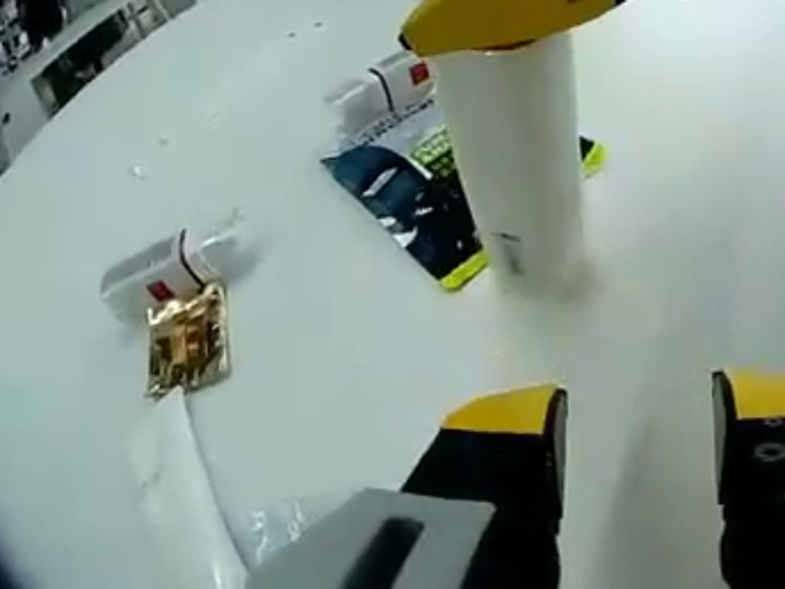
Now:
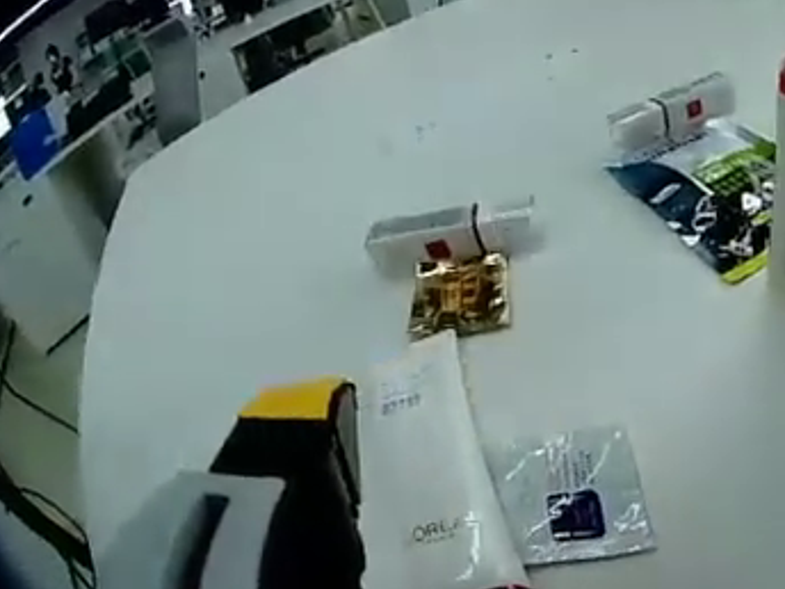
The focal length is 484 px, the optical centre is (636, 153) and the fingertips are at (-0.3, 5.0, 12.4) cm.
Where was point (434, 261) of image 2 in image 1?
[161, 304]
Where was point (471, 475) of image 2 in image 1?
[219, 563]
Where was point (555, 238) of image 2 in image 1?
[272, 255]
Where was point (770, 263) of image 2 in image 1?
[491, 261]
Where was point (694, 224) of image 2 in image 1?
[413, 218]
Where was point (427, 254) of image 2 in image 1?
[153, 298]
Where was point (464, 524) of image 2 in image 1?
out of view
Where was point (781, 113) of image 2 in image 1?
[441, 70]
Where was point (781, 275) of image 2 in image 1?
[505, 274]
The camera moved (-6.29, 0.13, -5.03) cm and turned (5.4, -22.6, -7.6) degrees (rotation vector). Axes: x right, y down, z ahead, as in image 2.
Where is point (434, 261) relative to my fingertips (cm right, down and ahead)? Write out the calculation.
In image 1: (161, 304)
Lens distortion: too large to triangulate
Estimated depth ≈ 29.8 cm
Right of the camera ≈ -13.5 cm
Down from the camera ≈ 7.2 cm
From the fingertips = (right, down, depth) - fingertips = (-13.5, 7.2, 29.8) - (-0.3, 5.0, 12.4) = (-13.2, 2.2, 17.4) cm
Between the fingers? no
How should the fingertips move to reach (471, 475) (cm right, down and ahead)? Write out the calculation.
In image 1: (219, 563)
Lens distortion: too large to triangulate
Estimated depth ≈ 16.1 cm
Right of the camera ≈ -6.9 cm
Down from the camera ≈ 13.5 cm
From the fingertips = (right, down, depth) - fingertips = (-6.9, 13.5, 16.1) - (-0.3, 5.0, 12.4) = (-6.6, 8.5, 3.7) cm
Between the fingers? no
